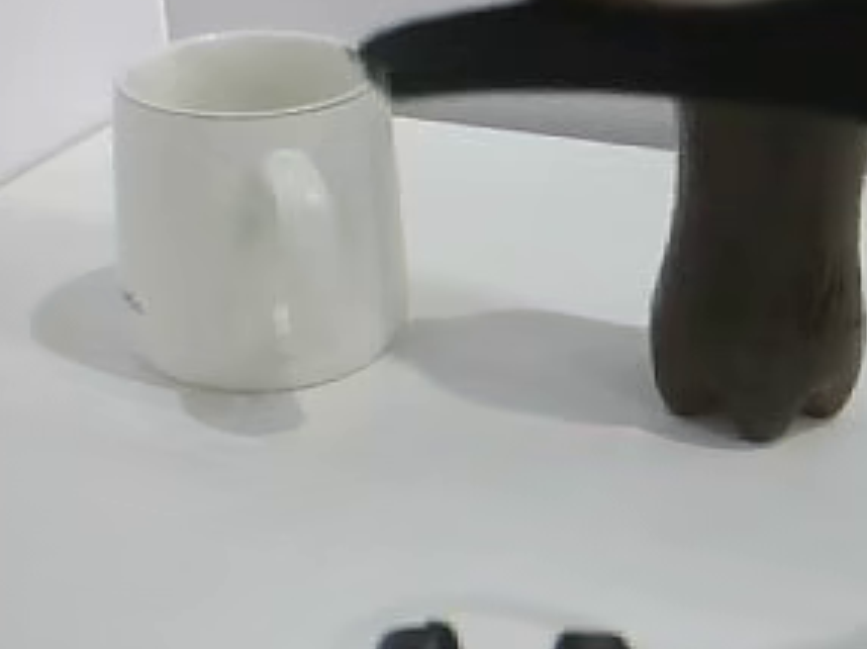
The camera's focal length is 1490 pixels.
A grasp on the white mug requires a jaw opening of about 8.3 centimetres.
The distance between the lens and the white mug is 42.1 centimetres.
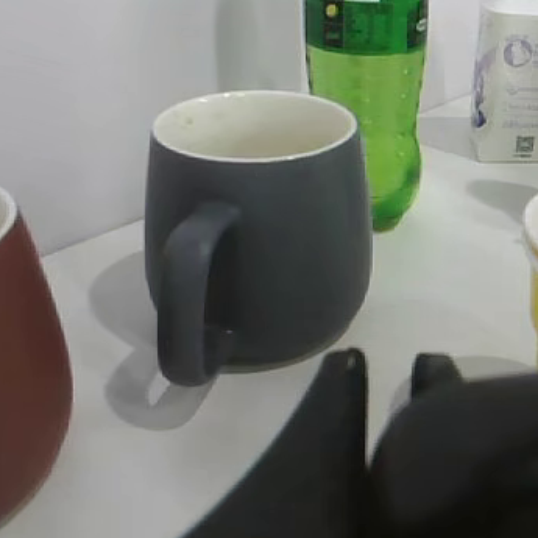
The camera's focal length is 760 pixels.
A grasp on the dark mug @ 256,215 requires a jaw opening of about 8.5 centimetres.
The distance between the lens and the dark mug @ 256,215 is 26.2 centimetres.
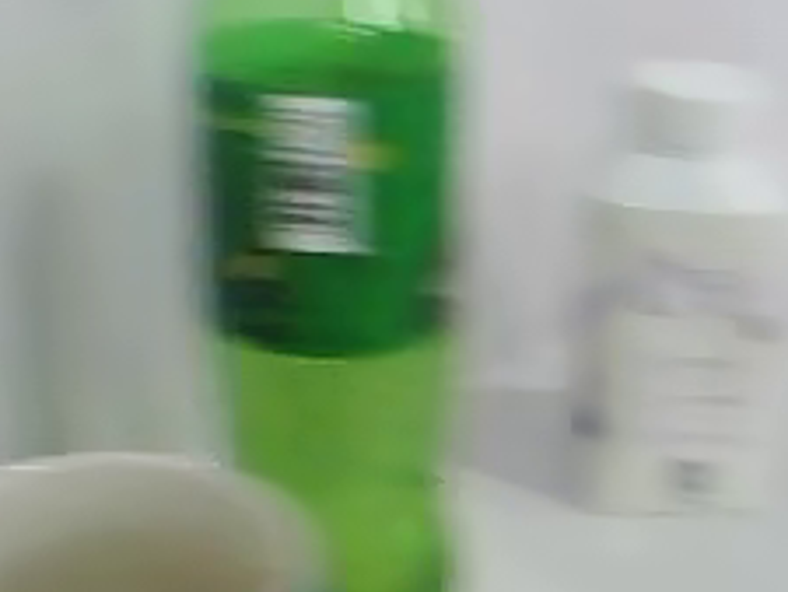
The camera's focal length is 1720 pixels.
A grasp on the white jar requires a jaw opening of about 5.5 centimetres.
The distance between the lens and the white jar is 45.9 centimetres.
